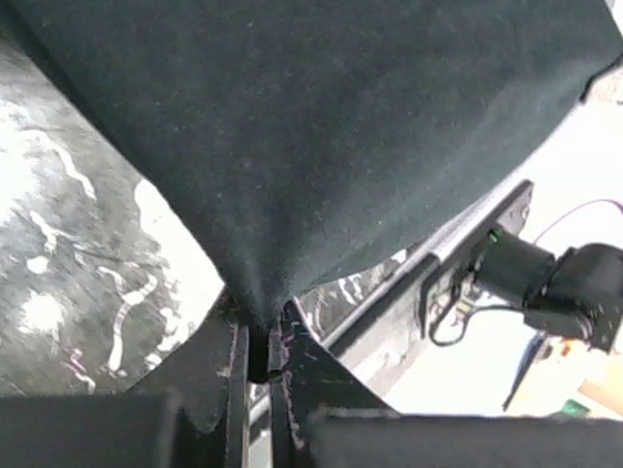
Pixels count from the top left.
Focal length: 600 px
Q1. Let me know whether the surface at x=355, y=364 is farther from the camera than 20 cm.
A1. yes

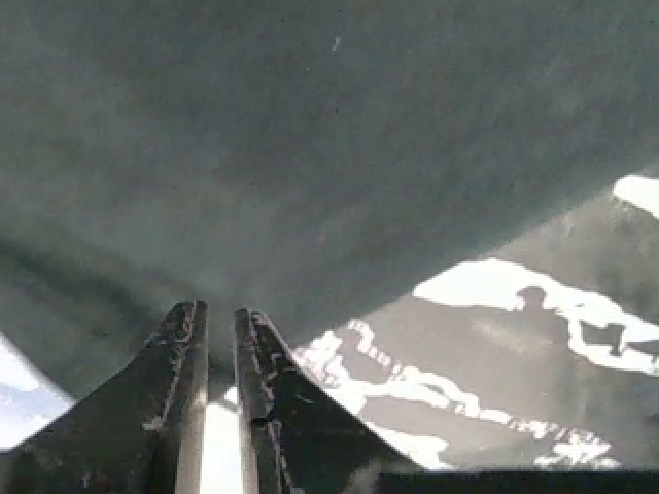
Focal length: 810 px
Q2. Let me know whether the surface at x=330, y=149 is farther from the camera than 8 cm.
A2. yes

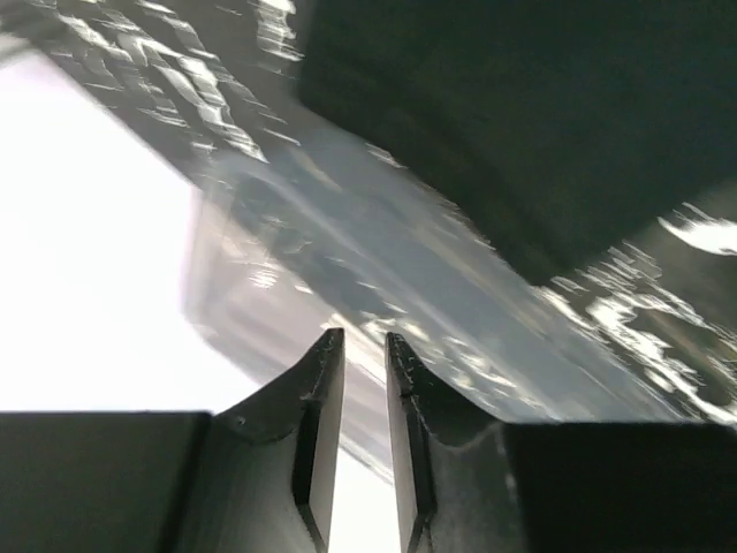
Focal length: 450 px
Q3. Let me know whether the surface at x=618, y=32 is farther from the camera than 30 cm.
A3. no

